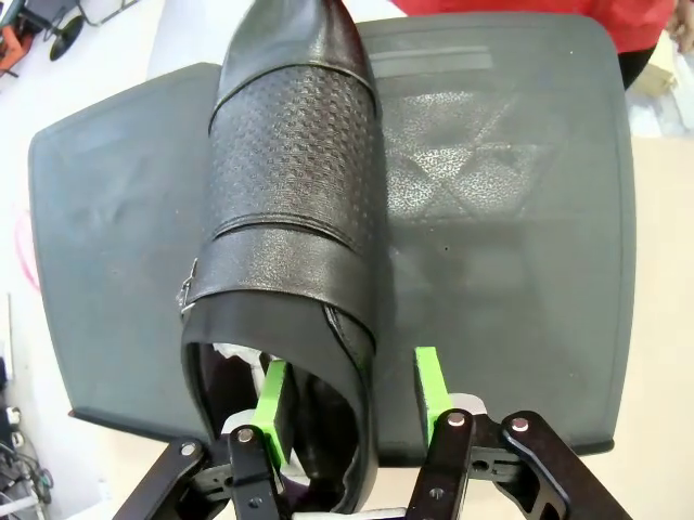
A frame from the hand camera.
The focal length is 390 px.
Of the two, the stand at (519, 217) and the shoe at (294, 161), which is closest to the camera?
Answer: The shoe.
what depth is pixel (235, 284) at
Answer: About 11.7cm.
Let me know the depth of pixel (306, 78).
Answer: About 14.9cm.
Pixel (431, 139) and pixel (312, 446): which is further from the camera?
Answer: Pixel (431, 139).
What is the depth value of pixel (588, 104)?
Answer: About 16.3cm.
Let me know the depth of pixel (317, 414).
Answer: About 13.9cm.
